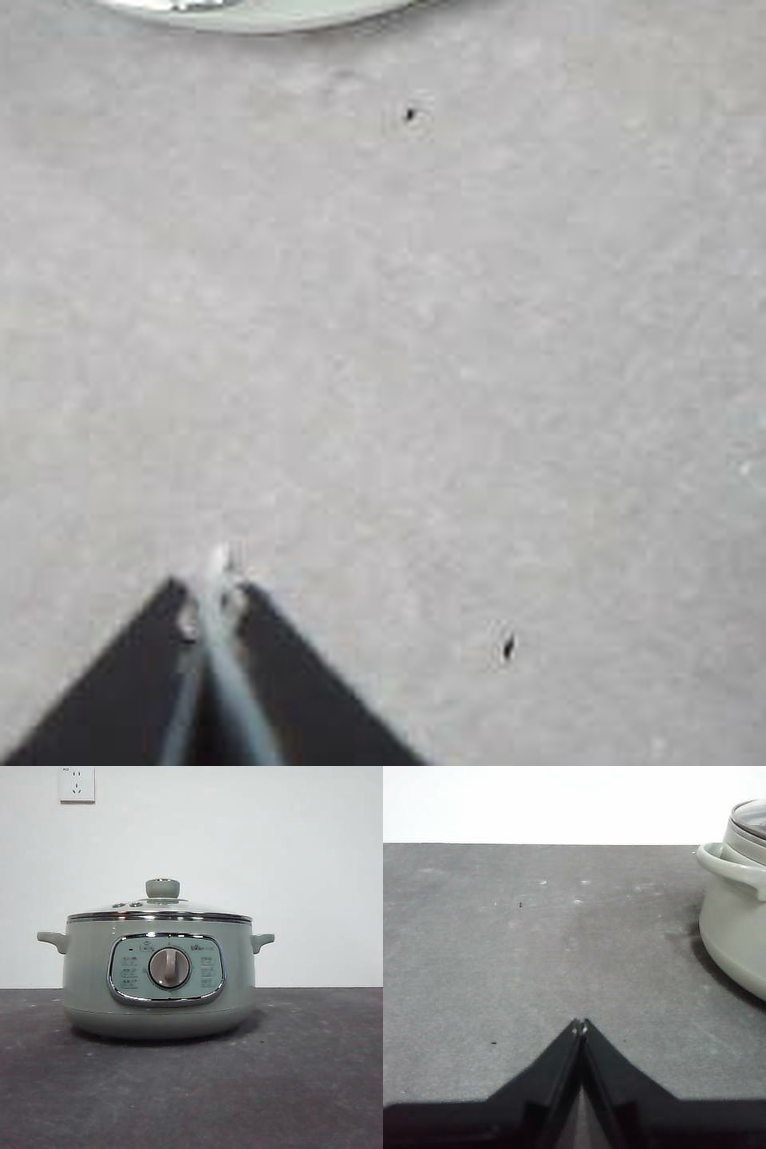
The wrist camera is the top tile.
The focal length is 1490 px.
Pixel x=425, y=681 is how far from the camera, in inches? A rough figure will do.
17 inches.
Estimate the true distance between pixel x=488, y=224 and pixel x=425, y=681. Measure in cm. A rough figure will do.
14 centimeters.
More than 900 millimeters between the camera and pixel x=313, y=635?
No.
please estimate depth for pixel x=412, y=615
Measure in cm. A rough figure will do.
43 centimeters.
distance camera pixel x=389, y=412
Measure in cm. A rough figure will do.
45 centimeters.
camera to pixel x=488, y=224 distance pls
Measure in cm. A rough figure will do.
46 centimeters.
